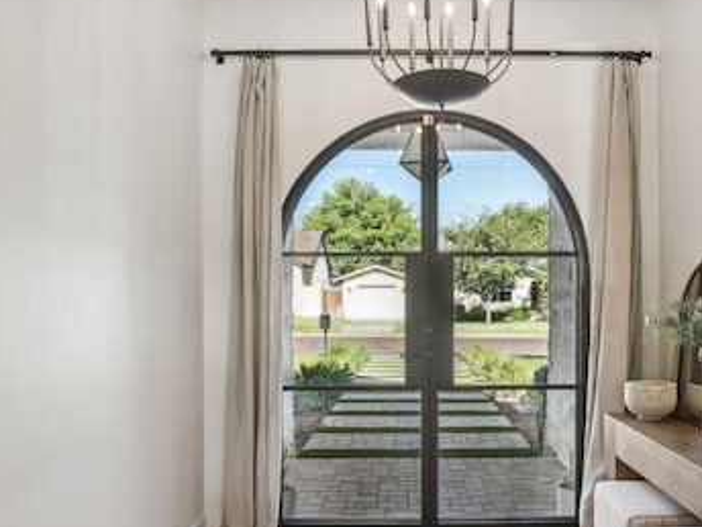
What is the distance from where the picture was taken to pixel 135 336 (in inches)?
118

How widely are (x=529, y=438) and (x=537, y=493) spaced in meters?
0.32

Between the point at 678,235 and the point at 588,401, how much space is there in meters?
1.02

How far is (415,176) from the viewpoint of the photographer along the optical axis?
398cm

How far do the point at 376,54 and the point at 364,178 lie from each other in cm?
68

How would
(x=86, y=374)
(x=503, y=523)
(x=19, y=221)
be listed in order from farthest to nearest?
(x=503, y=523)
(x=86, y=374)
(x=19, y=221)

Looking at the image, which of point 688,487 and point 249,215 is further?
point 249,215

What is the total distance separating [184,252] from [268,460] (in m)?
1.19

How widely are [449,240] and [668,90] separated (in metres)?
1.46

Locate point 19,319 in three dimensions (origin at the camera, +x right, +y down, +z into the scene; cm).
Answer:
(-96, 17, 217)

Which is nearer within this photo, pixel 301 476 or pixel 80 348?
pixel 80 348

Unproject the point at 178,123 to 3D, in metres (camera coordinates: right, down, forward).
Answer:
(-0.84, -0.69, 3.64)

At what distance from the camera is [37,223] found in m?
2.28

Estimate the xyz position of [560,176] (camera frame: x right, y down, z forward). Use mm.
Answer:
(1218, -503, 3870)

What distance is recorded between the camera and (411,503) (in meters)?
3.88

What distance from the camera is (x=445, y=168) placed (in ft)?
13.0

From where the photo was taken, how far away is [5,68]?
7.00 feet

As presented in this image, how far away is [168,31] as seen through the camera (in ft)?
11.5

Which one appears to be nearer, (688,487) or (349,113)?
(688,487)

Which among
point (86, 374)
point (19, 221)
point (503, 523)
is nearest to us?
point (19, 221)

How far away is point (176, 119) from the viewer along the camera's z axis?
11.8 feet

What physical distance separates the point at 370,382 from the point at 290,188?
1.20 m

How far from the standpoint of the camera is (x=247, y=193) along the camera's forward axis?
3844 millimetres
